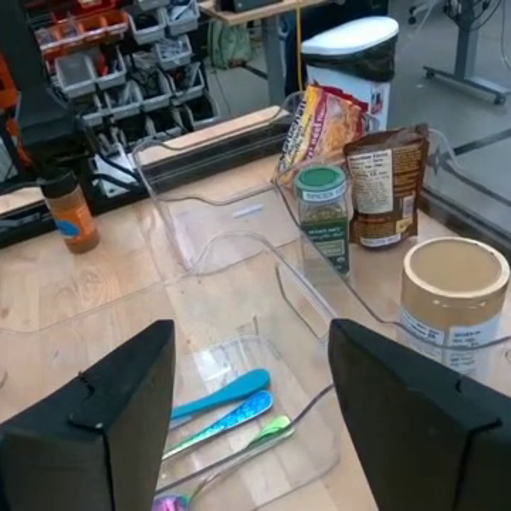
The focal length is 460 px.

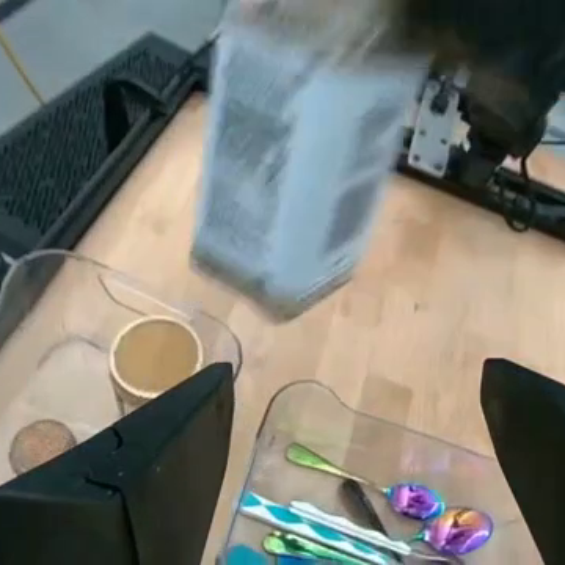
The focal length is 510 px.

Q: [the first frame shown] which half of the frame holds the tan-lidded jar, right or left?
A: Right.
